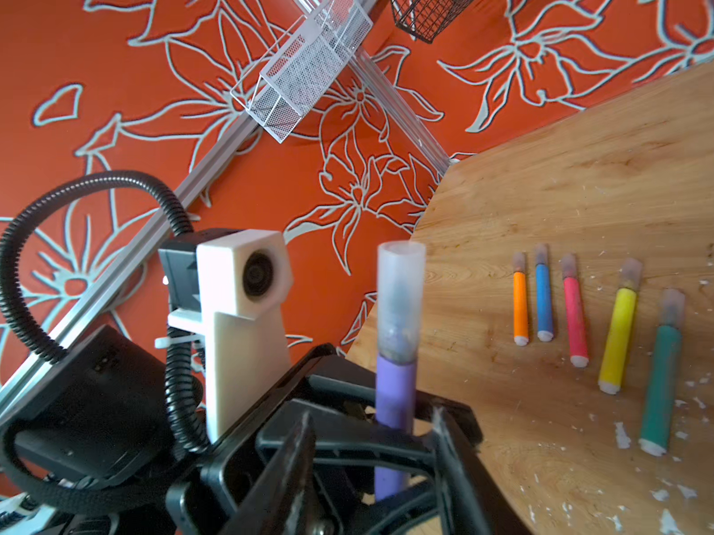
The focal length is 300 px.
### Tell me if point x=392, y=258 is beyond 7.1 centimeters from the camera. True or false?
True.

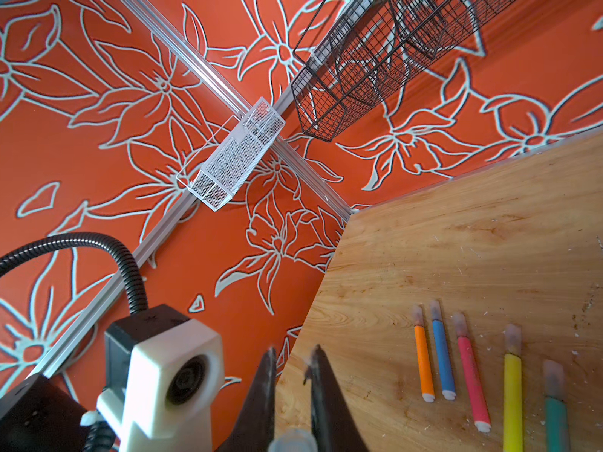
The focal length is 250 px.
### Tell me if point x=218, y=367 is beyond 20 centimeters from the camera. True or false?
False.

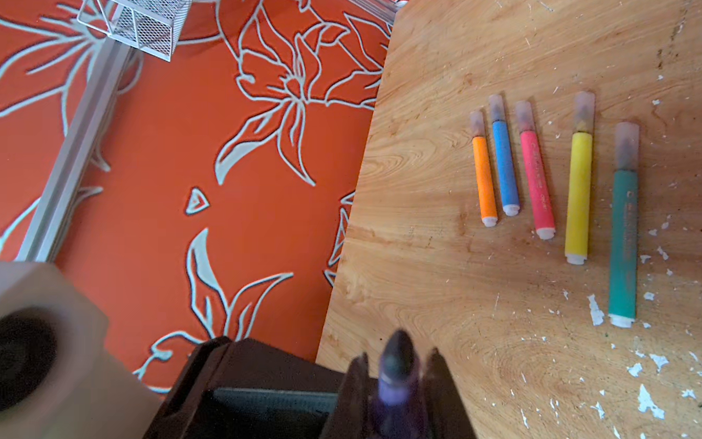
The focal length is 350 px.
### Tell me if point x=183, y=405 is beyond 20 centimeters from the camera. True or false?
False.

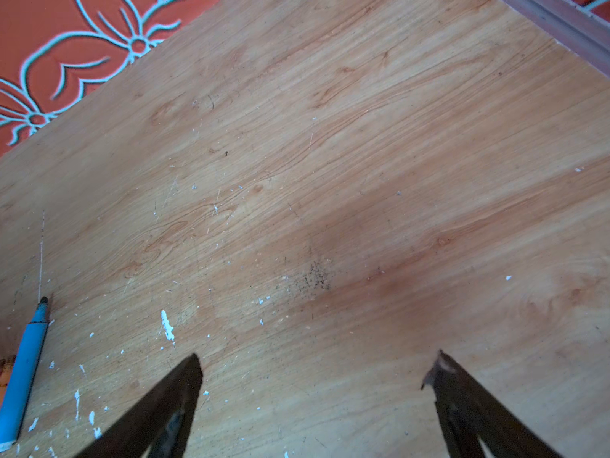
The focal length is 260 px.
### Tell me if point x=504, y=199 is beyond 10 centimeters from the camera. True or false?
True.

